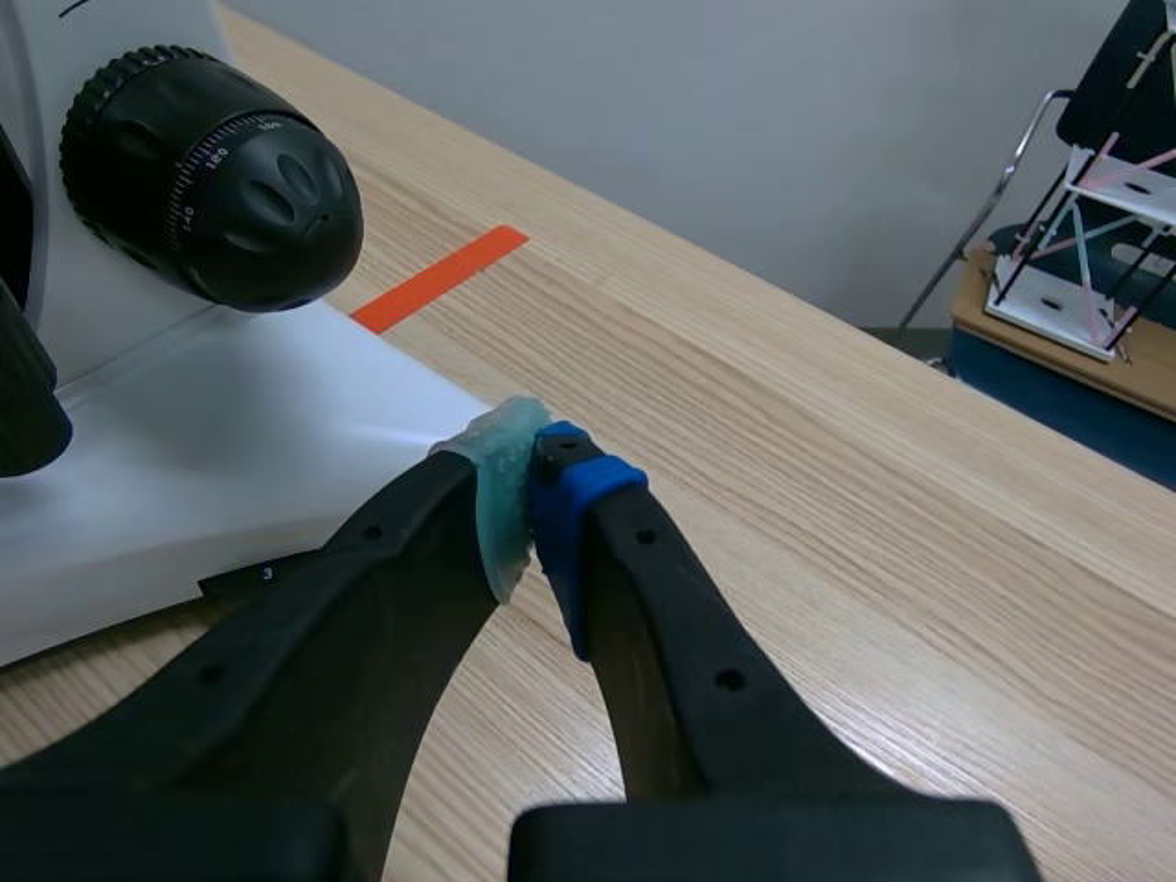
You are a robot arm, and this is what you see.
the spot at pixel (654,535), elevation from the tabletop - 6.1 inches.
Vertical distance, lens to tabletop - 9.1 inches.
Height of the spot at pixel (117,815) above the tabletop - 7.1 inches.
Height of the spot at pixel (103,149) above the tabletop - 5.5 inches.
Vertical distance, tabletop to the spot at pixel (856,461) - 0.0 inches.
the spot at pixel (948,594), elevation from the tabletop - 0.0 inches.
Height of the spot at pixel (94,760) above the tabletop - 6.6 inches.
